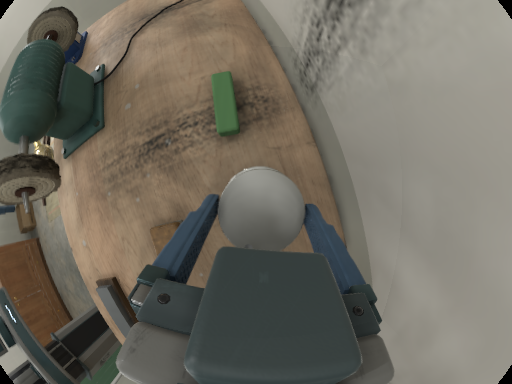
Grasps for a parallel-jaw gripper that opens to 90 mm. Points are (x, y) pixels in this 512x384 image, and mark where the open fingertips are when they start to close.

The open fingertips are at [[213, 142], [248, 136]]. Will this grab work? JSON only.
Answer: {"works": false, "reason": "off_balance"}

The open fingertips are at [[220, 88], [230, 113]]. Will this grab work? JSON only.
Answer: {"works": false, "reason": "too_narrow"}

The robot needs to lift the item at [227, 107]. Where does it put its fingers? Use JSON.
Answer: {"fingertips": [[209, 108], [243, 102]]}

